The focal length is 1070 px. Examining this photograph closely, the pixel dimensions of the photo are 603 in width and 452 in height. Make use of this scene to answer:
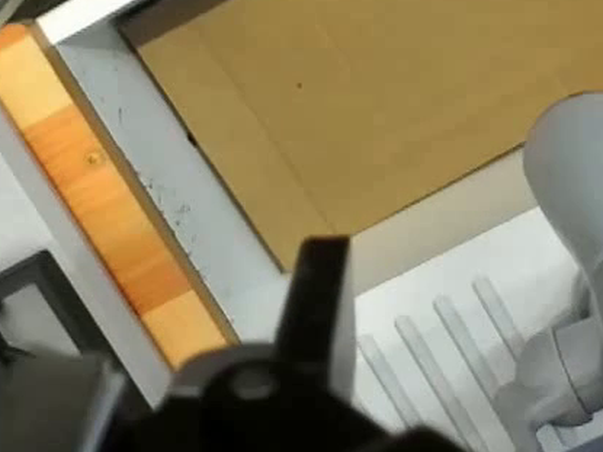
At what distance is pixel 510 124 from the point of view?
0.516 m

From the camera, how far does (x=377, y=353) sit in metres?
0.461

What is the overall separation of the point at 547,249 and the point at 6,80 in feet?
0.750

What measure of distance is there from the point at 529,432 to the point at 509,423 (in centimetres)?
1.7

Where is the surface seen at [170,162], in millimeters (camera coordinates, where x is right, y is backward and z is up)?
(-59, -511, 30)

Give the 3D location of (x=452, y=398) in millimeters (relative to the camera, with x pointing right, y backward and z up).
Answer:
(65, -460, -74)

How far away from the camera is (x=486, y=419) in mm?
459

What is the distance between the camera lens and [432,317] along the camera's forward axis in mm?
451

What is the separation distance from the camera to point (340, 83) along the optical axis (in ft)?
1.720

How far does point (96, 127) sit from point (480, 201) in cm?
16.9

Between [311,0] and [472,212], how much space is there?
130mm

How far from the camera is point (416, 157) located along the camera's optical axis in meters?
0.531

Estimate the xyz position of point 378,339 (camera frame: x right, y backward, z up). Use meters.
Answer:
(0.033, -0.459, -0.048)

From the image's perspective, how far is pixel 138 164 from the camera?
18.73 inches

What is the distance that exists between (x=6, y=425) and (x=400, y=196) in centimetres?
44.0

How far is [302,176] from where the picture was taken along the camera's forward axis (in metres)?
0.546

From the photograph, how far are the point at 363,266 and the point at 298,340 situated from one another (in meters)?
0.361

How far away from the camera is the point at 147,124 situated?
1.662 ft

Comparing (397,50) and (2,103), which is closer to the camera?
(2,103)
